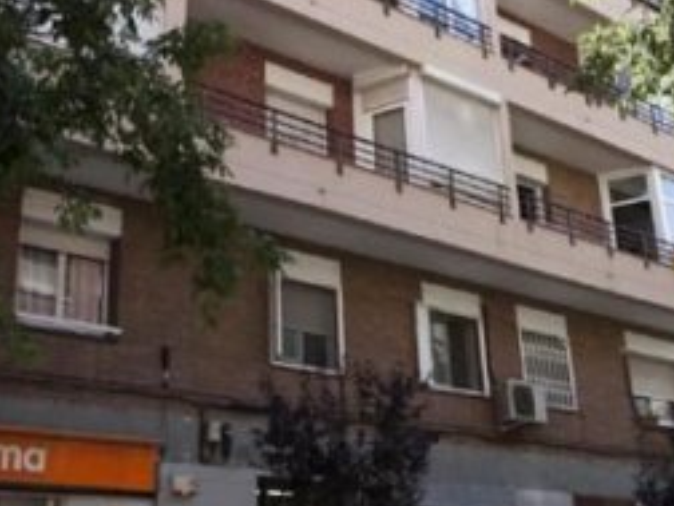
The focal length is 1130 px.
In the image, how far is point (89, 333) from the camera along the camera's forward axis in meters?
12.9

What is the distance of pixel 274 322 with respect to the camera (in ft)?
49.0

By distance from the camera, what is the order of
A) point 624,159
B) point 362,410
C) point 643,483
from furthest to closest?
point 624,159 > point 643,483 > point 362,410

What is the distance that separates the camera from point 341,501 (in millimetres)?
13130

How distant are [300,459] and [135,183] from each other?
3740 mm

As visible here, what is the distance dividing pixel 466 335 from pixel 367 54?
4616 millimetres

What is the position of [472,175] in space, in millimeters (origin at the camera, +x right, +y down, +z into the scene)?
(2054, -1201, 17542)

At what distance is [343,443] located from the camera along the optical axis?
13065mm

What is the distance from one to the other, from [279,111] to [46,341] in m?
5.12

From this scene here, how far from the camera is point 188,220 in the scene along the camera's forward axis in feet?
29.0

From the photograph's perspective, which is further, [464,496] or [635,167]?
[635,167]

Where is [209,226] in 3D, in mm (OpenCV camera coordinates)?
(-1014, -213, 8866)

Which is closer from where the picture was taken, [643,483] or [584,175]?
[643,483]

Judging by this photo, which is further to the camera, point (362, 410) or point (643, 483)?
point (643, 483)

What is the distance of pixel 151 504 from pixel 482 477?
18.6ft

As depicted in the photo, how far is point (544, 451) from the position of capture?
58.6 feet

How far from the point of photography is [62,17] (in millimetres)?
8630

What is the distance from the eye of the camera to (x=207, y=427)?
13.6 m

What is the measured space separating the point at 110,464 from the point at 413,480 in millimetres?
3491

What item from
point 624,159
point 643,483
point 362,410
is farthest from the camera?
point 624,159

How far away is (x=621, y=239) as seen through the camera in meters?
21.0

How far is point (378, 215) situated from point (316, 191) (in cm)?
115

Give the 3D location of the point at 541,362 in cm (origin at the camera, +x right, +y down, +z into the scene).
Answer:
(329, 177, 1871)
